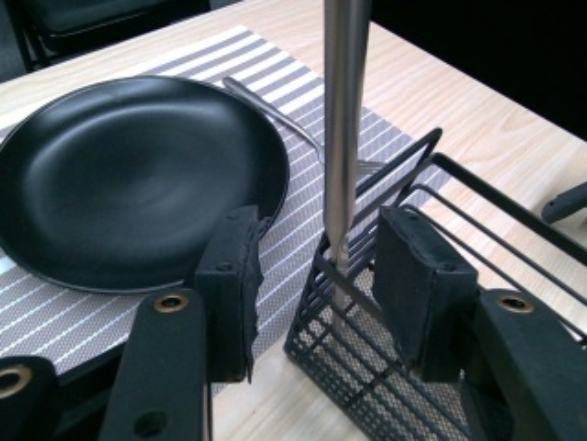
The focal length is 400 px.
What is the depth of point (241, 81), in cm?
40.1
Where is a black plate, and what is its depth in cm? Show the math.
Location: (120, 171)
Edge pixels: (16, 260), (242, 103)
Apparent span = sqrt((242 - 16)^2 + (260 - 103)^2) = 275 px
Actual span: about 20.3 cm
Distance from the camera = focal length * actual span / apparent span = 400 * 20.3 / 275 = 29.5 cm
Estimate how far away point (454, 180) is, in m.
0.35
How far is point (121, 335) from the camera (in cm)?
24.1
